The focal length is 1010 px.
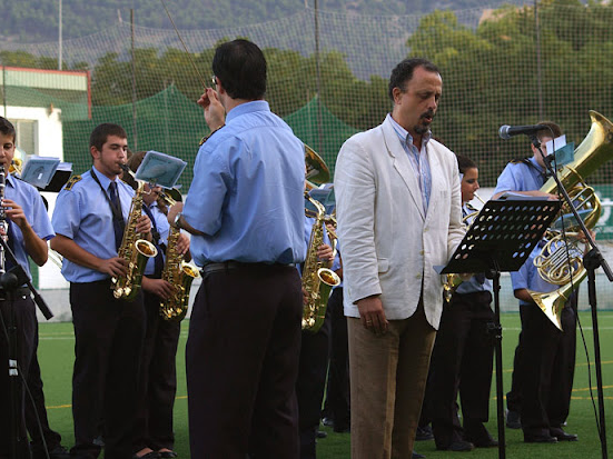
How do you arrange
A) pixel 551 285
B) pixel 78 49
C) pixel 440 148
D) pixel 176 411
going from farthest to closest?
1. pixel 78 49
2. pixel 176 411
3. pixel 551 285
4. pixel 440 148

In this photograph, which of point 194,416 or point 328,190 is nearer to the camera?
point 194,416

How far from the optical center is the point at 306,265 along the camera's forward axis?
7.25 meters

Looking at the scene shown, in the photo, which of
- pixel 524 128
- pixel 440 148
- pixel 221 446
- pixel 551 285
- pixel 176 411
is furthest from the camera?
pixel 176 411

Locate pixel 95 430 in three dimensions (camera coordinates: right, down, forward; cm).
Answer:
(-136, 129, 650)

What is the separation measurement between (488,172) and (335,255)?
695 inches

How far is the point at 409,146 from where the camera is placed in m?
4.99

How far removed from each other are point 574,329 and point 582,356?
6.07 m

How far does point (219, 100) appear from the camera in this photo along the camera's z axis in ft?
14.8

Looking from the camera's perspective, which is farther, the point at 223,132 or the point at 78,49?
the point at 78,49

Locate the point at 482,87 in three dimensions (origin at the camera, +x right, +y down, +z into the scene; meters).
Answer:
(4.43, -3.59, 25.45)

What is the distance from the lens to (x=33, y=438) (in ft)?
23.7

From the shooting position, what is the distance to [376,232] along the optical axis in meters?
4.86

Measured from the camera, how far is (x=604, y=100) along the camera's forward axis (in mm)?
29076

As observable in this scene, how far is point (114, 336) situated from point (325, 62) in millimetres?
15874

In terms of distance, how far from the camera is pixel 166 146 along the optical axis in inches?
811

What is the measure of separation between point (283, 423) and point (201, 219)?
3.25ft

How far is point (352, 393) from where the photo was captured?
4925 millimetres

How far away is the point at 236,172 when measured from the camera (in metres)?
4.26

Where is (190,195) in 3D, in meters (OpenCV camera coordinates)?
(-0.48, -0.14, 4.23)

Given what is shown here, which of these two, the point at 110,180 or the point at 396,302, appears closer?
the point at 396,302

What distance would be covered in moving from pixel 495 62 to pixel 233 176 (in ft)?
74.1

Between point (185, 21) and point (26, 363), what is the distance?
32.0 m
